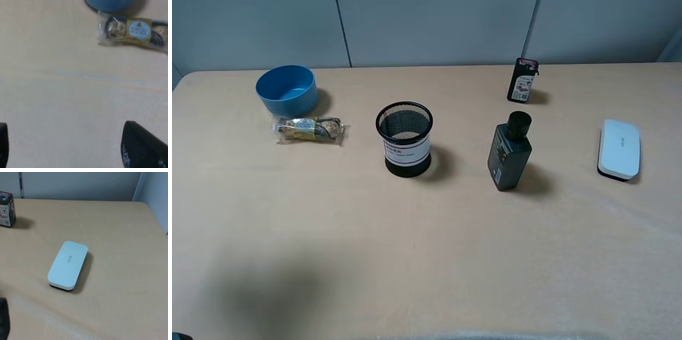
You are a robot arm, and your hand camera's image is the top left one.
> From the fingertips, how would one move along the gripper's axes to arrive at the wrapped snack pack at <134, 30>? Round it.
It's 11 cm right, 3 cm up and 21 cm forward.
